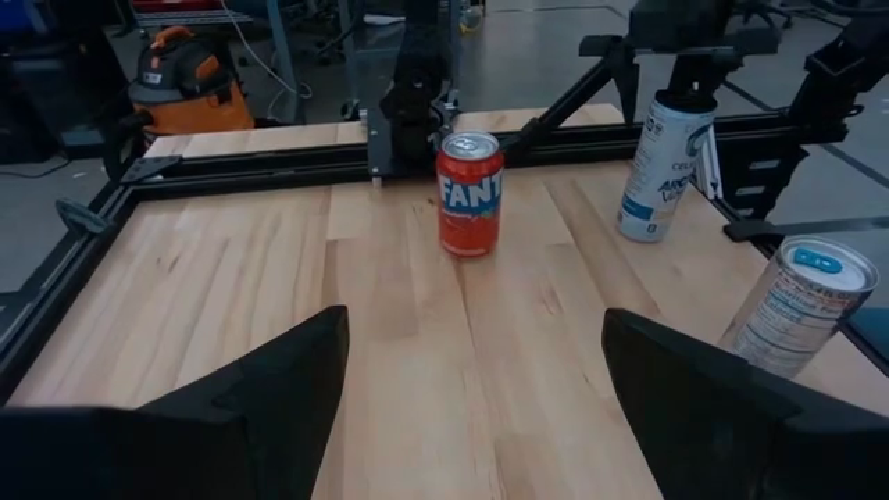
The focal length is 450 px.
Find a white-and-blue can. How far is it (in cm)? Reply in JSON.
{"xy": [677, 124], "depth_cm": 40.9}
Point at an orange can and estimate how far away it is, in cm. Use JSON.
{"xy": [470, 154], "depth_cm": 41.4}
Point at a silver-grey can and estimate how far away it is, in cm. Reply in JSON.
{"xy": [820, 279], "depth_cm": 27.3}
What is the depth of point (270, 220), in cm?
54.8
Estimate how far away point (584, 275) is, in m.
0.467
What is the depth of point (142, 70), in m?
1.990
